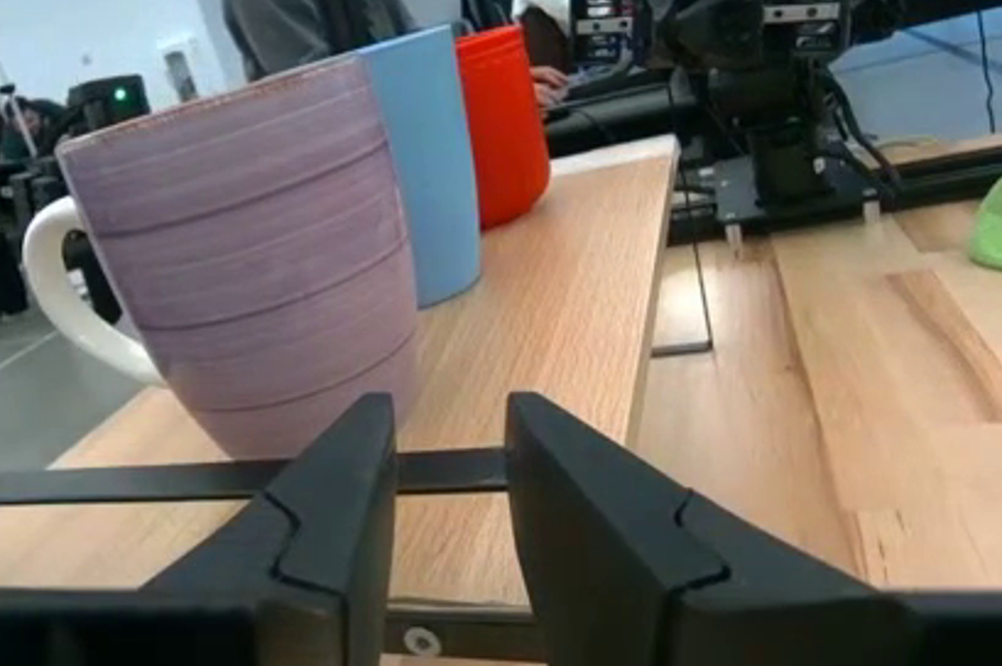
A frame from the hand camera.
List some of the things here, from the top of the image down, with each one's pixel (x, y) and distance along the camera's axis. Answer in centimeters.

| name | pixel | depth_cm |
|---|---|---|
| light blue cup | [415, 84] | 28.9 |
| red cup | [505, 128] | 39.5 |
| pink ceramic mug | [256, 241] | 18.7 |

